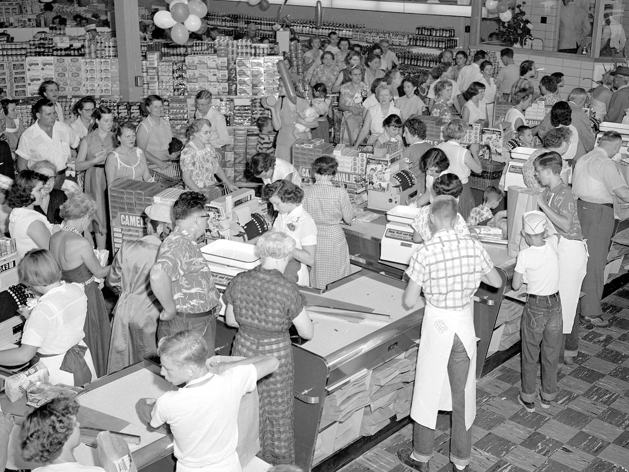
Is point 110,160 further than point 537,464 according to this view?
Yes

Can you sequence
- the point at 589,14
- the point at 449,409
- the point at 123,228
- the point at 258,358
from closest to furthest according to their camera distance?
1. the point at 258,358
2. the point at 449,409
3. the point at 123,228
4. the point at 589,14

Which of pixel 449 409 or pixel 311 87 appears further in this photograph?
pixel 311 87

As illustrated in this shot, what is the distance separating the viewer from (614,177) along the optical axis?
630cm

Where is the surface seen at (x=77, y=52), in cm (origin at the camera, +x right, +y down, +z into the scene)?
(-361, -280, 1115)

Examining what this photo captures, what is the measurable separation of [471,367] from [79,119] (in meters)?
5.88

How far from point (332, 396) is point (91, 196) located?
422cm

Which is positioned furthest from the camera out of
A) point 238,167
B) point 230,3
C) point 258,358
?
point 230,3

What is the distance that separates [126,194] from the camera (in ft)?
19.0

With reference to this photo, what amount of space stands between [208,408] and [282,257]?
106cm

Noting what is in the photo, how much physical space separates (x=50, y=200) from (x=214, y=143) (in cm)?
220

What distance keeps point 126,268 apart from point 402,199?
9.41ft

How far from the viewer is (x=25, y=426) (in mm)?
2837

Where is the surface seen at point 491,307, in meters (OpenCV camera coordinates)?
(1.30, 0.53, 5.35)

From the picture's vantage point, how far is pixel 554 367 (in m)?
5.29

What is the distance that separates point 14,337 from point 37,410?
2.28m

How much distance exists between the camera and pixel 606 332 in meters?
6.54

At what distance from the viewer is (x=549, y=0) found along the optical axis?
612 inches

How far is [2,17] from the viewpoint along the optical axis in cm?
1858

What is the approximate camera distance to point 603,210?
252 inches

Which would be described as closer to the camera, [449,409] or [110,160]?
[449,409]

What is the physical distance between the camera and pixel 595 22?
1434 cm

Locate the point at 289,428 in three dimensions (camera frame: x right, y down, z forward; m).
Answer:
(-0.14, 1.09, 4.13)
